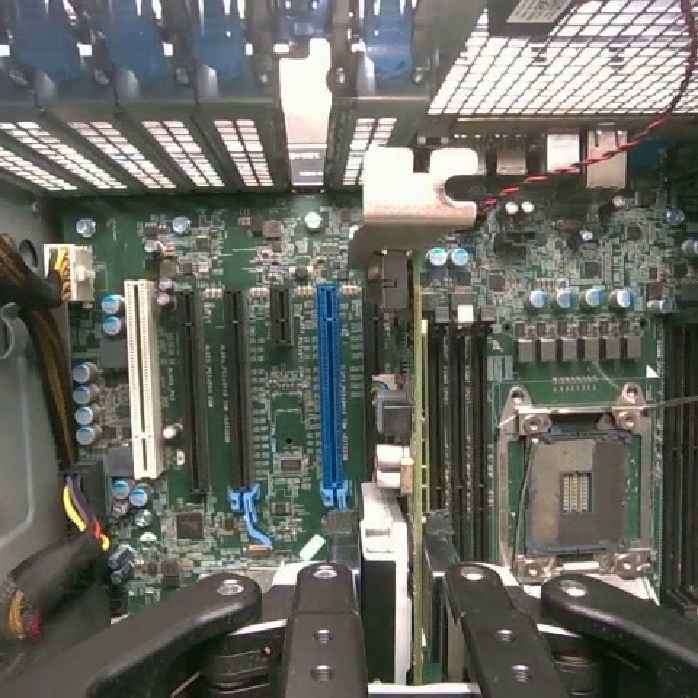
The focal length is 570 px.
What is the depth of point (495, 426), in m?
0.268
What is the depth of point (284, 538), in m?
0.265
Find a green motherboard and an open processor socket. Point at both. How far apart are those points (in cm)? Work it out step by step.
Green motherboard: pixel (253, 262), depth ≈ 25.7 cm
Open processor socket: pixel (579, 487), depth ≈ 27.3 cm
Difference in the image plane ≈ 18.6 cm
Depth difference = 27.3 - 25.7 = 1.6 cm
Distance = √(difference in the image plane² + depth difference²) = √(18.6² + 1.6²) = 18.7 cm
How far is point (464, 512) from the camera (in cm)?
26.6
